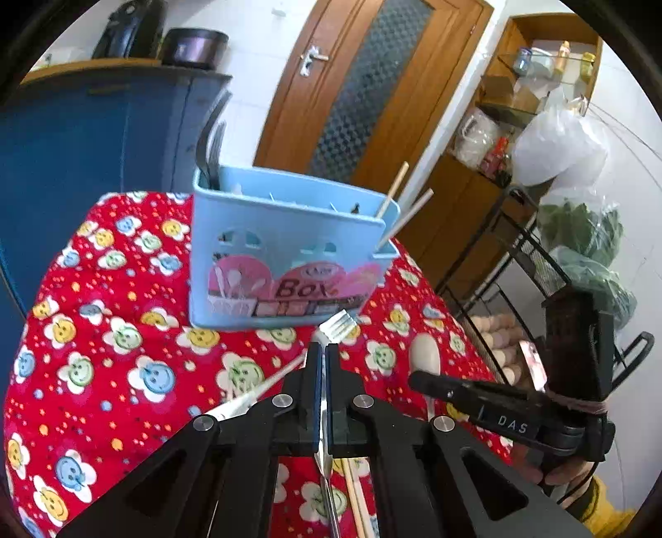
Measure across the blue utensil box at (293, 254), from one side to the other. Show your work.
Actual span ≈ 14.3 cm
Opposite edges: (289, 327), (298, 174)
Apparent span = √((298 - 289)² + (327 - 174)²) = 153 px
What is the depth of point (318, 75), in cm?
94.8
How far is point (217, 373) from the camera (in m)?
0.18
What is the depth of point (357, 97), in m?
1.04
